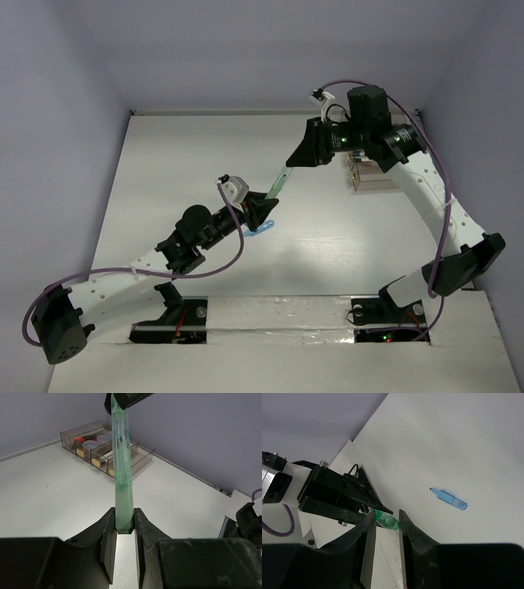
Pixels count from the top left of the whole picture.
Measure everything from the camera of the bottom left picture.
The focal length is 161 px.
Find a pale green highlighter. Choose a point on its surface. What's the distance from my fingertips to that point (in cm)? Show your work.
Where the fingertips would meet: at (125, 510), depth ≈ 14.9 cm
Pale green highlighter: at (121, 454), depth ≈ 12.7 cm
Ahead = object depth − fingertip depth = 12.7 − 14.9 = -2.2 cm
Right of the fingertips ≈ -0.2 cm
Down from the fingertips ≈ -4.7 cm
Total distance = √(ahead² + right² + down²) = √((-2.2)² + (-0.2)² + (-4.7)²) = 5.2 cm
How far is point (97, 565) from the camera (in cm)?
7.6
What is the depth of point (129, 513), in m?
0.12
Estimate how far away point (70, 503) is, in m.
0.46
